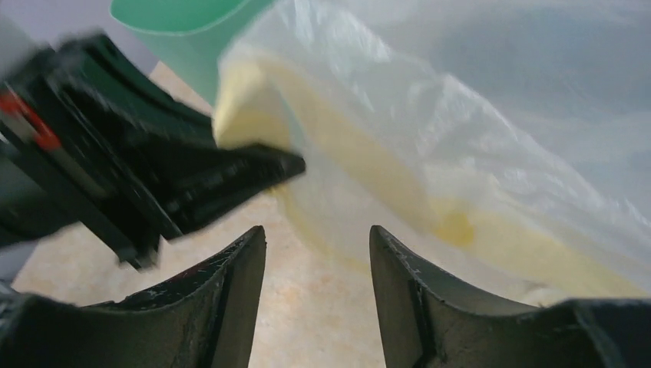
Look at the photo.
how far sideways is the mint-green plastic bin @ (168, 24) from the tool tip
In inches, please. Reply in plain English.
The off-center distance of the mint-green plastic bin @ (168, 24) from the gripper centerline is 6.9 in left.
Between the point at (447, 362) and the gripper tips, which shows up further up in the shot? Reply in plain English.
The gripper tips are further up in the shot.
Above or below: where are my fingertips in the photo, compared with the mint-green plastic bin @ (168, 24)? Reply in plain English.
In the photo, the fingertips are below the mint-green plastic bin @ (168, 24).
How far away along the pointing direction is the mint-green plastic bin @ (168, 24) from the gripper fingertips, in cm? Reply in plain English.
Projected onto the approach axis, the distance from the fingertips to the mint-green plastic bin @ (168, 24) comes to 30.3 cm.
